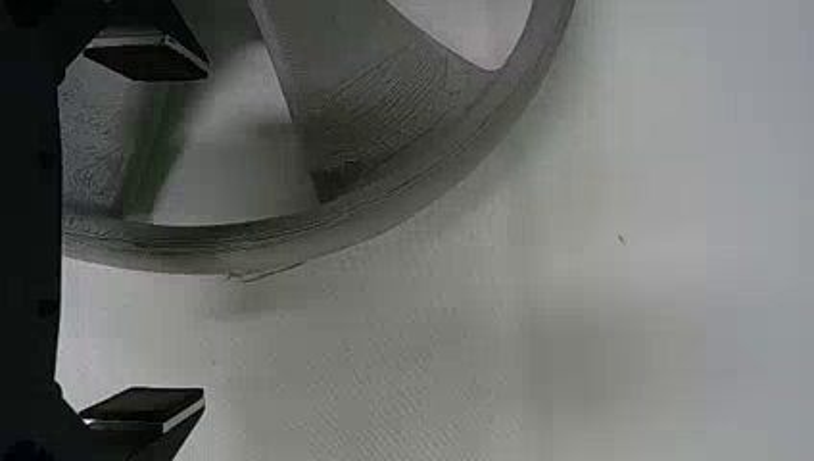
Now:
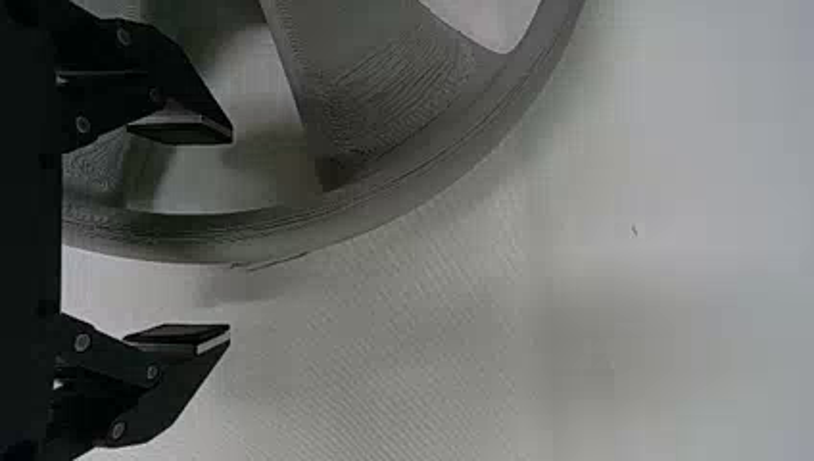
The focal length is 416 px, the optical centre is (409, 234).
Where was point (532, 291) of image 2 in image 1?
[523, 299]
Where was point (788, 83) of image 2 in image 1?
[766, 96]
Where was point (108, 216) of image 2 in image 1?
[106, 227]
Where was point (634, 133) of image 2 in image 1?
[620, 145]
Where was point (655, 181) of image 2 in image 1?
[641, 191]
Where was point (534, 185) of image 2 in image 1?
[524, 196]
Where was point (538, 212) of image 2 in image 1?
[528, 222]
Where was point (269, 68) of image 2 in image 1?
[266, 84]
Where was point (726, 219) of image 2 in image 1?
[711, 228]
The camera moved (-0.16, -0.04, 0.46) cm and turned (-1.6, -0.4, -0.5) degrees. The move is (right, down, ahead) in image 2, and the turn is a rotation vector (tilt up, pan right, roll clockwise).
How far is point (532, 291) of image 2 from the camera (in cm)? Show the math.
Match in image 1: (523, 299)
Lens distortion: small
Corrected for the turn = (523, 299) rotated by (1.6, 0.4, 0.5) degrees = (525, 288)
Disparity in x = 525 - 532 = -7 px, too small to triangulate
Estimated depth ≈ 18.1 cm
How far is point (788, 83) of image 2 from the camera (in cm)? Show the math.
Match in image 1: (766, 96)
Lens distortion: small
Corrected for the turn = (766, 96) rotated by (1.6, 0.4, 0.5) degrees = (776, 85)
Disparity in x = 776 - 788 = -12 px
Pixels from centre = 776 - 409 = 367 px
Depth = (focal length · move right - pixels from centre · move ahead) / disparity = (416 · (-0.16) - 367 · 0.46) / (-12) = (-66.56 - 168.82) / (-12) = -235.38 / (-12) = 19.6 cm
